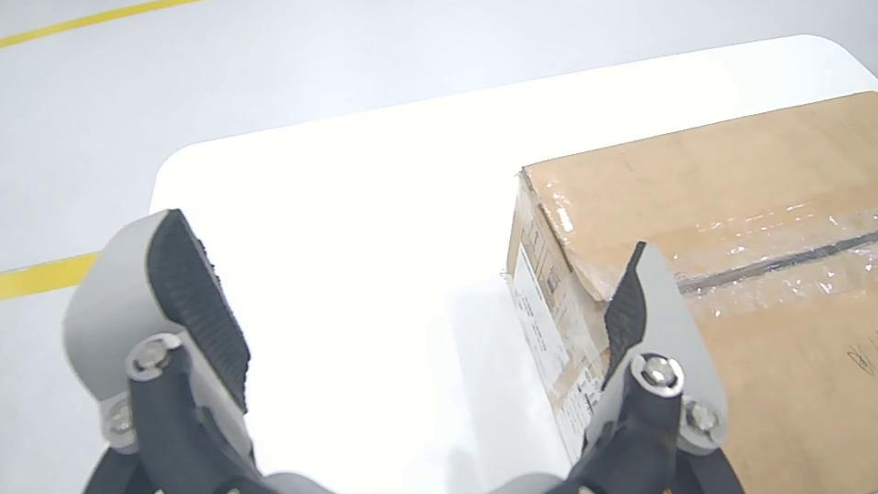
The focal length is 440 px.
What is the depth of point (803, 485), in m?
0.198
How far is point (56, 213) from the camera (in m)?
1.365
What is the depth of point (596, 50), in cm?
163.9
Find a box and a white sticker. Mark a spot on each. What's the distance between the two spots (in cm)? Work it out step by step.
Box: pixel (830, 283), depth ≈ 25.0 cm
White sticker: pixel (551, 356), depth ≈ 34.5 cm
Offset in the image plane ≈ 15.9 cm
Depth offset = 34.5 - 25.0 = 9.5 cm
Distance = sqrt(offset in the image plane^2 + depth offset^2) = sqrt(15.9^2 + 9.5^2) = 18.5 cm
